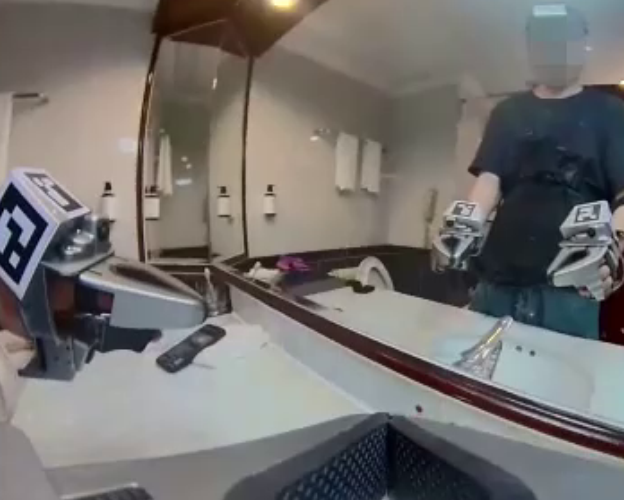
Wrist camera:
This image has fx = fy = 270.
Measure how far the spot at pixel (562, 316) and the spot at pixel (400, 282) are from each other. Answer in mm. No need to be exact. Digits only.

1515

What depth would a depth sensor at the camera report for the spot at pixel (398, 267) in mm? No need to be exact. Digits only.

2051

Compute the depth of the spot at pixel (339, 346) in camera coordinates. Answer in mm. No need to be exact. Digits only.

446

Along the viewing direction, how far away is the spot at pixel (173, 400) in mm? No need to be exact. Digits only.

461

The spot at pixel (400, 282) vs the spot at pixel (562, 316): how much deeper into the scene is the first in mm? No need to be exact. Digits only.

1513

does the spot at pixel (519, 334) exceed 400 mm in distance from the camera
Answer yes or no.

Yes

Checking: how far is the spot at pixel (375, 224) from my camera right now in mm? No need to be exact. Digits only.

2018

